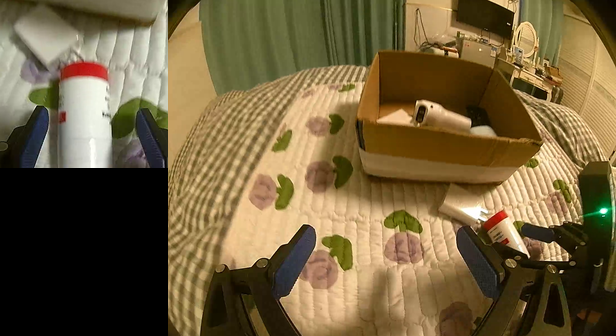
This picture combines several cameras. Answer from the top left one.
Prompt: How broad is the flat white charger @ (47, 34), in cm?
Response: 3.9 cm

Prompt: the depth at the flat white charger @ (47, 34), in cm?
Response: 15.4 cm

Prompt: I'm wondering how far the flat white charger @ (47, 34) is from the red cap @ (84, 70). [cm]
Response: 5.1 cm

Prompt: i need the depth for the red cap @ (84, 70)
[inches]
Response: 5.0 in

